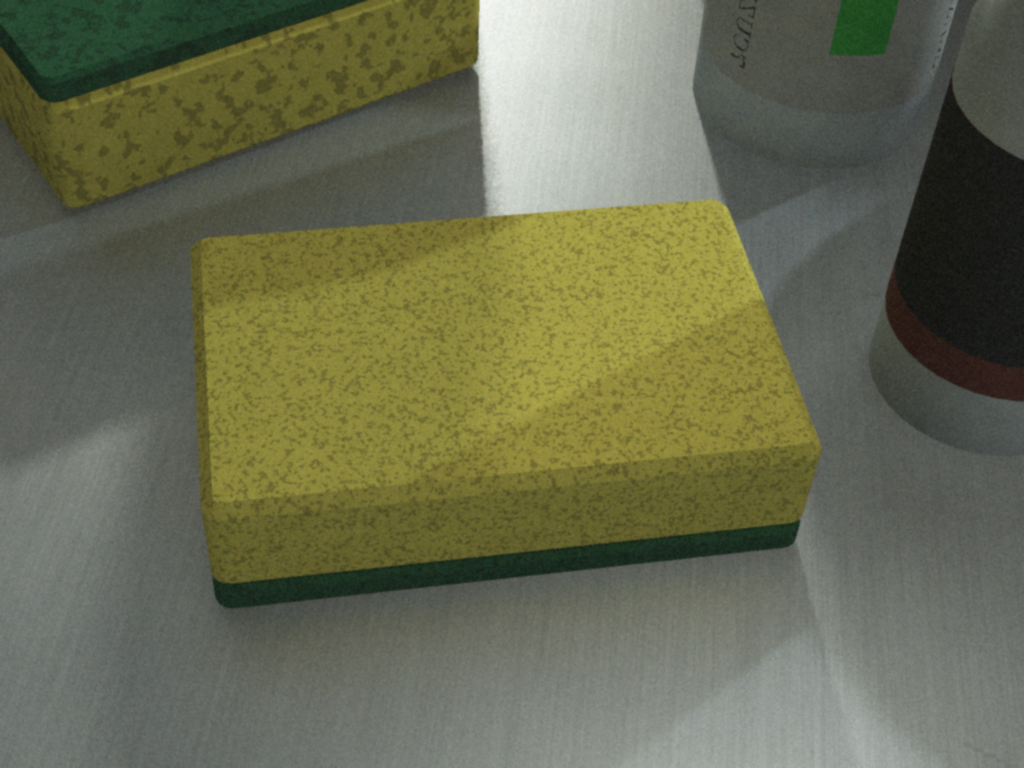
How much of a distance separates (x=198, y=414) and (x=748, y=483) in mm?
90

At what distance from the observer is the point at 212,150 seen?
0.331 meters

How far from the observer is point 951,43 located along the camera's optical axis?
378 mm

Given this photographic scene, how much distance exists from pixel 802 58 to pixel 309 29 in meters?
0.102

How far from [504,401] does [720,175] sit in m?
0.107

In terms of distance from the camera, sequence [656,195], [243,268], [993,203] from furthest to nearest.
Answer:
[656,195] > [243,268] > [993,203]

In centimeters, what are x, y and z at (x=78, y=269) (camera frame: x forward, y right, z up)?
(31.0, -8.6, 2.3)

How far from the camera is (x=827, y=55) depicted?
0.321 meters

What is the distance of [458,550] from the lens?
0.835 feet

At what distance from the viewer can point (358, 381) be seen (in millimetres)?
257

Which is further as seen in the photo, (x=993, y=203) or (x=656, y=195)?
(x=656, y=195)

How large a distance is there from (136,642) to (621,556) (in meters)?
0.081

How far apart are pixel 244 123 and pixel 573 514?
5.05 inches

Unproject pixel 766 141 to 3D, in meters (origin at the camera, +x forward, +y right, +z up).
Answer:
(0.341, 0.056, 0.053)

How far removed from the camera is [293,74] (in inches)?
13.00

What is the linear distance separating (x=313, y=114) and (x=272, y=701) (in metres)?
0.145

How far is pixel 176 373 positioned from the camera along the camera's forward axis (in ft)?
0.959

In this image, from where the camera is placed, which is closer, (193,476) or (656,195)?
(193,476)

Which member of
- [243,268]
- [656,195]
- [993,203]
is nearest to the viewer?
[993,203]

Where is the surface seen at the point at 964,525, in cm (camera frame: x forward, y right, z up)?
(27.6, 8.0, -2.5)

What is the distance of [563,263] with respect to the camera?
279 millimetres

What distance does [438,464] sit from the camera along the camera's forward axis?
24.6 cm

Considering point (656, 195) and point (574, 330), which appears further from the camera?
point (656, 195)
